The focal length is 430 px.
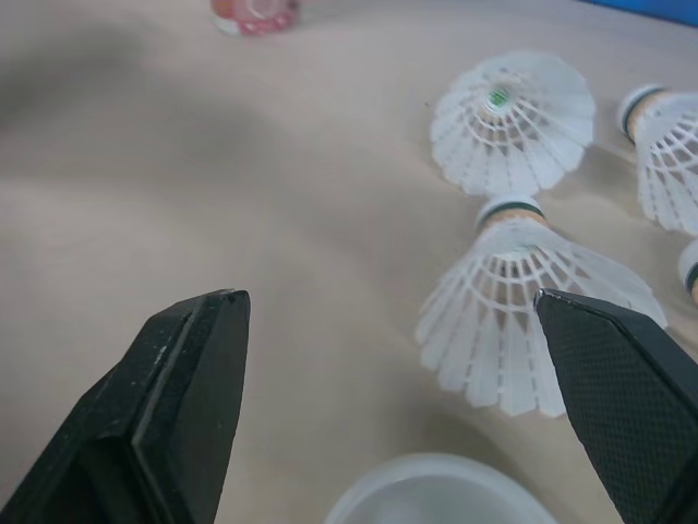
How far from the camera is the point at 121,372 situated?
0.06 m

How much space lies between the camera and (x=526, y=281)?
16.3cm

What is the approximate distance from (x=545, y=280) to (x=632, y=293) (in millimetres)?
28

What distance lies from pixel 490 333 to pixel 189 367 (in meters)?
0.11

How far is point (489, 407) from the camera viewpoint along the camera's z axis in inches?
5.19

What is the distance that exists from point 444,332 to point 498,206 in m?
0.06

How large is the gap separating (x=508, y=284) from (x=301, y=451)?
0.10 metres

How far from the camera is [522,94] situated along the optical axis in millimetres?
212

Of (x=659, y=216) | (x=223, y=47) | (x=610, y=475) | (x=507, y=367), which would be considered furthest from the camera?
(x=223, y=47)

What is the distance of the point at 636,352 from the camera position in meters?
0.07

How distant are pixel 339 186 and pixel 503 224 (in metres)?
0.08

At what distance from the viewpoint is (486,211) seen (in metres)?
0.18

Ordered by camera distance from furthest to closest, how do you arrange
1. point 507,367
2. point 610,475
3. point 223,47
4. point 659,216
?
point 223,47 → point 659,216 → point 507,367 → point 610,475

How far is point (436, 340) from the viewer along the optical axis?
14.9cm

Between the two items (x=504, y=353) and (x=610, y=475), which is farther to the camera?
(x=504, y=353)

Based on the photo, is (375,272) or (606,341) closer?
(606,341)

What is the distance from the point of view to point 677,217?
0.18 metres

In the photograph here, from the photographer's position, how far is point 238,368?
8.6 cm

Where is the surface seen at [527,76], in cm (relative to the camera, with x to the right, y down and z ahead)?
(8.5, -9.0, 20.4)

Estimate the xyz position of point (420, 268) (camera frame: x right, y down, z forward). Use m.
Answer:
(0.028, 0.002, 0.170)

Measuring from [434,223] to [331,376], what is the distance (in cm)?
8.3

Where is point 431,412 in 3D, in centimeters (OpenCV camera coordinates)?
(2.5, 4.6, 13.2)
